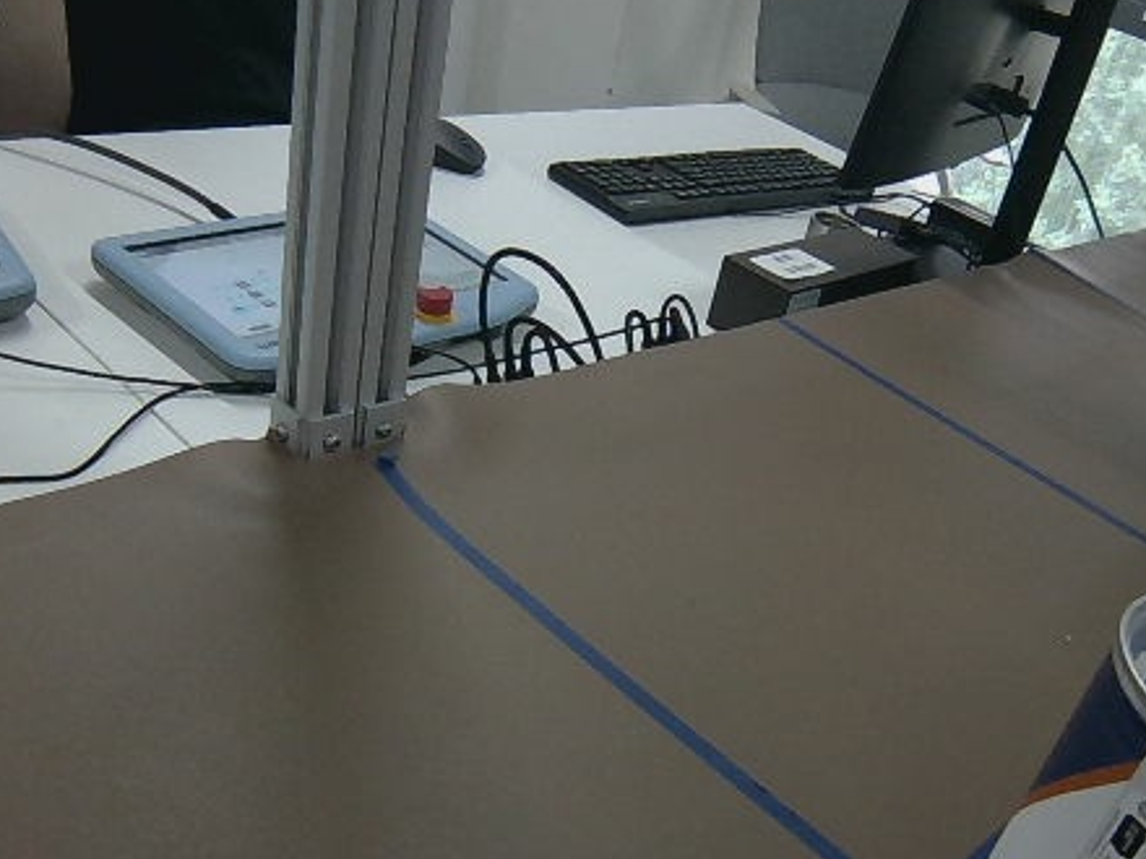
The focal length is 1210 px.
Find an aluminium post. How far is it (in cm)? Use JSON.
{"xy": [363, 193], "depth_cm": 56.1}
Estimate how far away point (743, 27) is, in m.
2.54
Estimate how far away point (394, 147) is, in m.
0.56
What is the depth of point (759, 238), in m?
1.36
